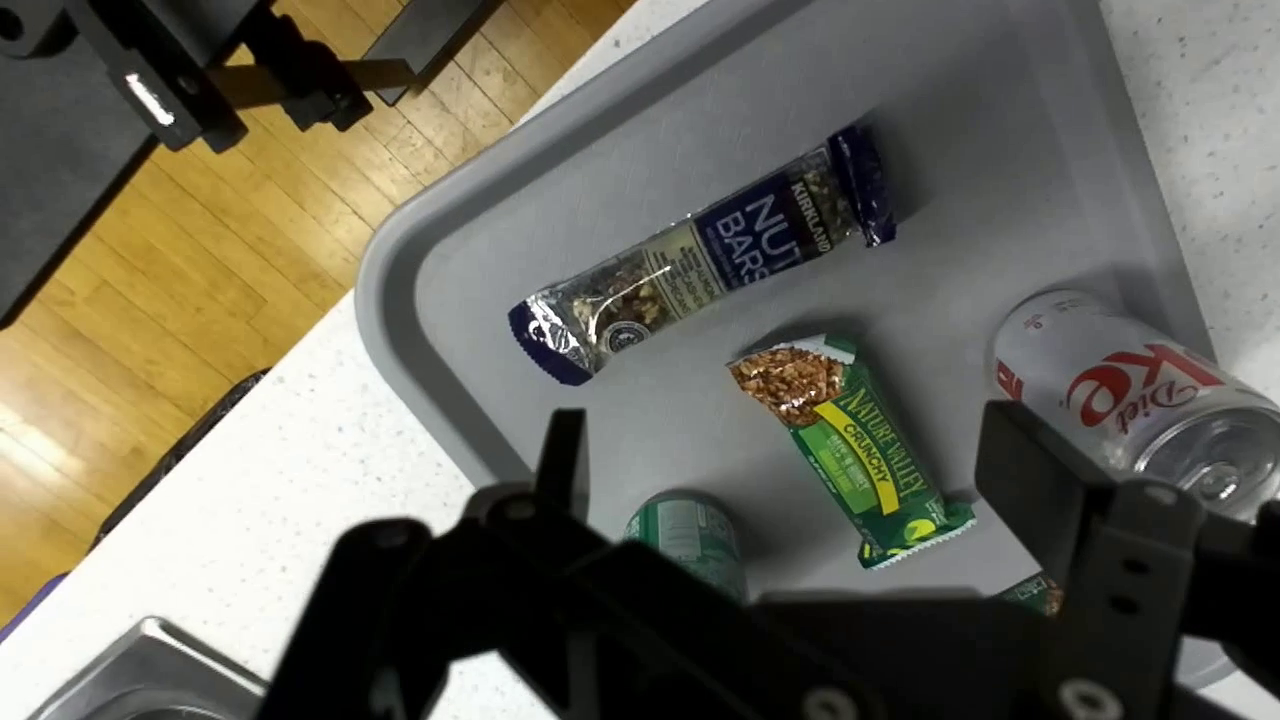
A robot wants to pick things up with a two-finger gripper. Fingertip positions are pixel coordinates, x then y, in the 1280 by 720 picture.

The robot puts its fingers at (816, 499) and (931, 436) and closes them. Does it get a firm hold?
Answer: Yes

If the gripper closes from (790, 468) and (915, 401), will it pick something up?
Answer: Yes

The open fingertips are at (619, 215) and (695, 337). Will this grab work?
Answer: Yes

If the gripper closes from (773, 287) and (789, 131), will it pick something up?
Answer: Yes

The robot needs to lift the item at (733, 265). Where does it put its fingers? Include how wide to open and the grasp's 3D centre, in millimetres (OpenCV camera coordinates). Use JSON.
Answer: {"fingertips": [[659, 202], [721, 315]], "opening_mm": 55, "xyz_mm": [18, -38, 302]}

